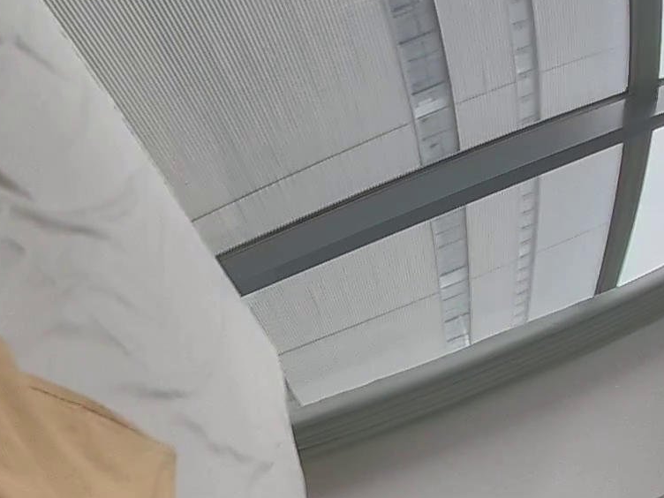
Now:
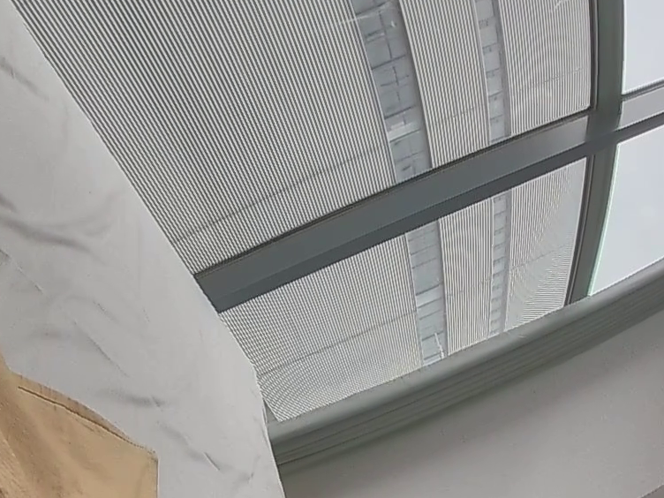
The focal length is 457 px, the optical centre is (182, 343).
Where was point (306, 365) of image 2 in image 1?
[329, 350]
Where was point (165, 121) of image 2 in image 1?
[188, 99]
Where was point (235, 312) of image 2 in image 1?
[258, 294]
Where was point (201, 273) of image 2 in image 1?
[224, 255]
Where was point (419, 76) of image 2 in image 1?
[448, 52]
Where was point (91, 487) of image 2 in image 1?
[106, 490]
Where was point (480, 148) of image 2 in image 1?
[511, 131]
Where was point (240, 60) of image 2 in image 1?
[265, 36]
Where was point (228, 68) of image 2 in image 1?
[252, 45]
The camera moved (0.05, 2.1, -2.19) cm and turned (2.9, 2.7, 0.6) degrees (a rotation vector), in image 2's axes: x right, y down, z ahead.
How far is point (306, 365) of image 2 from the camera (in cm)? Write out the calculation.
In image 1: (329, 350)
Lens distortion: small
With the camera's turn undone = (329, 350) rotated by (-2.9, -2.7, -0.6) degrees = (306, 372)
Shift in y = 372 - 365 = 7 px, too small to triangulate
Depth ≈ 189.8 cm
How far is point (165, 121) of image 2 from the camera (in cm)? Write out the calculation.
In image 1: (188, 99)
Lens distortion: too large to triangulate
Depth ≈ 120.4 cm
